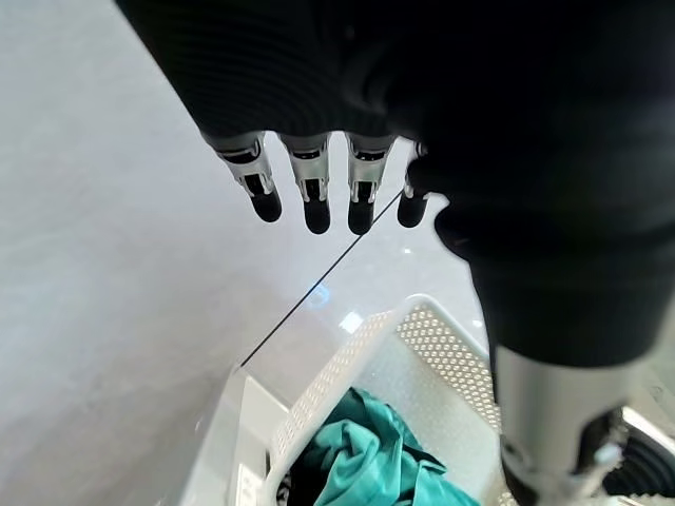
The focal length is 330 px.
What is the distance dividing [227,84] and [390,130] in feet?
0.106

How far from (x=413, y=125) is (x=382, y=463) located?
28.6 centimetres

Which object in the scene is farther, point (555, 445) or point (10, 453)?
point (10, 453)

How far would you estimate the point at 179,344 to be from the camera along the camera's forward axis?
62.7 cm

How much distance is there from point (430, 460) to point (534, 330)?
0.960 feet

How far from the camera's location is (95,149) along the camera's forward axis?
601 millimetres

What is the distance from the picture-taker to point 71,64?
59.6 cm

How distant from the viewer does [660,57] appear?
0.035 metres

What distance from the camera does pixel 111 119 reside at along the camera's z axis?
0.614 metres

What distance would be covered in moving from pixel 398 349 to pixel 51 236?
0.616 m

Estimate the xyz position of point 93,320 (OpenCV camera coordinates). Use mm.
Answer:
(-443, 87, 582)

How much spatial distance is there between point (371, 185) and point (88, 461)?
711 mm

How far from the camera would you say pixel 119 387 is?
589 mm

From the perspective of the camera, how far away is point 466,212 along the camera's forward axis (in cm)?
6.2

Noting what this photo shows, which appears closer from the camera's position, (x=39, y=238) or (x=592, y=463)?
(x=592, y=463)

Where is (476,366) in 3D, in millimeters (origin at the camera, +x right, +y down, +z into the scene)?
(170, 122, 426)

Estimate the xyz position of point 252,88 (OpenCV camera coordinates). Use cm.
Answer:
(-1.7, -3.5, 6.2)

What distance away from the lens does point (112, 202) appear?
60.5cm

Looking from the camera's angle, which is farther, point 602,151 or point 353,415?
point 353,415

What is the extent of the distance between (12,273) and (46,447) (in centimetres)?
29.6

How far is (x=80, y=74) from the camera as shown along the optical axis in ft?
1.971

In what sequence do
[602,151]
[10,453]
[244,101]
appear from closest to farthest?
1. [602,151]
2. [244,101]
3. [10,453]

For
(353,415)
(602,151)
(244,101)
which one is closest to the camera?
(602,151)
